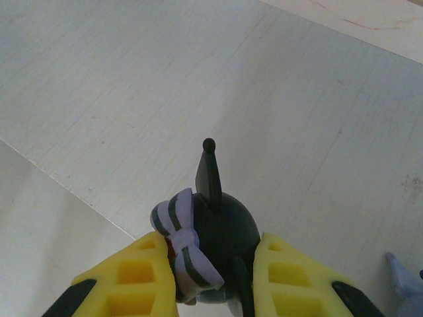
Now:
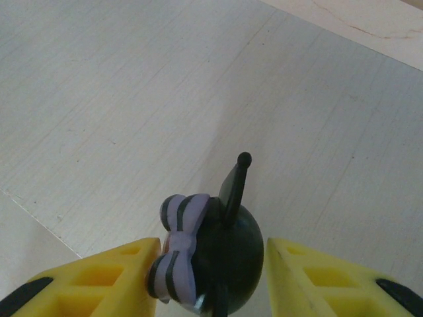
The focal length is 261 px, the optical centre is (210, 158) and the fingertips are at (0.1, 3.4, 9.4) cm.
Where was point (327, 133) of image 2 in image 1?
[317, 112]
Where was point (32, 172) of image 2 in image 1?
[65, 153]
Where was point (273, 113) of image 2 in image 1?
[270, 96]
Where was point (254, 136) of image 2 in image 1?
[253, 117]
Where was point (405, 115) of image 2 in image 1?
[386, 96]
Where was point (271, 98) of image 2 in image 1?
[268, 84]
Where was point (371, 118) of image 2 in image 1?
[356, 98]
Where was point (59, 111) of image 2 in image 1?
[84, 102]
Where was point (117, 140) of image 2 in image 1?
[135, 125]
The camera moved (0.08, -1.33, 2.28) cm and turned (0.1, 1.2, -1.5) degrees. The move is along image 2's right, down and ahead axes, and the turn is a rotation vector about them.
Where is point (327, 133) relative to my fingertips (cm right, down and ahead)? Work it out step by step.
In image 1: (317, 112)
Lens distortion: small, but the point shifts too little to triangulate reliably
Depth ≈ 14.6 cm
Right of the camera = (x - centre x) × depth / focal length = (327 - 210) × 14.6 / 261 = 6.5 cm
Down from the camera = (y - centre y) × depth / focal length = (133 - 158) × 14.6 / 261 = -1.4 cm
From the fingertips = (right, down, depth) - fingertips = (6.5, -1.4, 14.6) - (0.1, 3.4, 9.4) = (6.4, -4.8, 5.2) cm
Would closing now pinch that exact spot? no
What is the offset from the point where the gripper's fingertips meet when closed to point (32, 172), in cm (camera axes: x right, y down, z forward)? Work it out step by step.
In image 1: (65, 153)
Lens distortion: small
With the camera's turn undone = (65, 153) rotated by (-0.1, -1.2, 1.5) degrees = (58, 149)
Shift in x = 58 - 32 = 26 px
Pixels from centre = 58 - 210 = -152 px
Depth = (focal length × move right - pixels from centre × move ahead) / shift = (261 × 0.08 - (-152) × 2.28) / 26 = (20.88 - (-346.56)) / 26 = 367.44 / 26 = 14.1 cm
Right of the camera = (x - centre x) × depth / focal length = (32 - 210) × 14.1 / 261 = -9.6 cm
Down from the camera = (y - centre y) × depth / focal length = (172 - 158) × 14.1 / 261 = 0.8 cm
From the fingertips = (right, down, depth) - fingertips = (-9.6, 0.8, 14.1) - (0.1, 3.4, 9.4) = (-9.7, -2.6, 4.7) cm
Would closing now pinch that exact spot? no
